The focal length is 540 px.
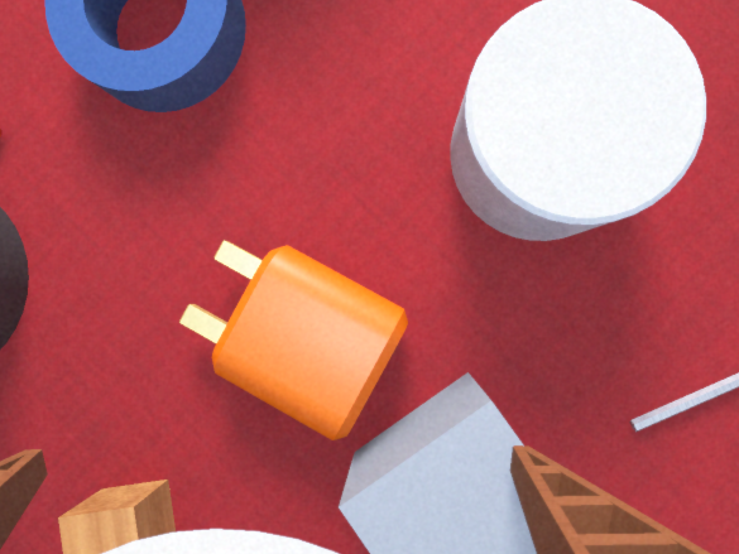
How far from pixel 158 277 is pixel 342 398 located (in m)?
0.08

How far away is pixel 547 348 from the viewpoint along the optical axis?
0.17 metres

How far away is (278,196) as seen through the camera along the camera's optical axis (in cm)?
17.4

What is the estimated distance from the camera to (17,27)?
18.1cm

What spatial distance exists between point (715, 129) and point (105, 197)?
7.73 inches

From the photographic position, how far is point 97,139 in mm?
179

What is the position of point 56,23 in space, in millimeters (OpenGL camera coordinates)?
(-94, 76, -161)

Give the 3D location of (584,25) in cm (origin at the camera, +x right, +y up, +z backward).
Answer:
(5.1, 5.9, -12.7)

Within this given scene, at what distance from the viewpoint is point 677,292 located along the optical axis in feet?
0.55

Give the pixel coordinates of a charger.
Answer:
(302, 337)

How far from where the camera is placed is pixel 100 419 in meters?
0.18

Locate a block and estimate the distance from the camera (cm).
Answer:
(442, 492), 12.5 cm

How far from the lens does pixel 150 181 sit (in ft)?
0.58

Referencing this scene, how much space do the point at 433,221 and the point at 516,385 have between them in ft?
0.19

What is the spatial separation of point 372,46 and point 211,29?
0.165ft

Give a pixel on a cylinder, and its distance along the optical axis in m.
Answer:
(576,117), 0.127 m

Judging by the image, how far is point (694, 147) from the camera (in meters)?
0.12
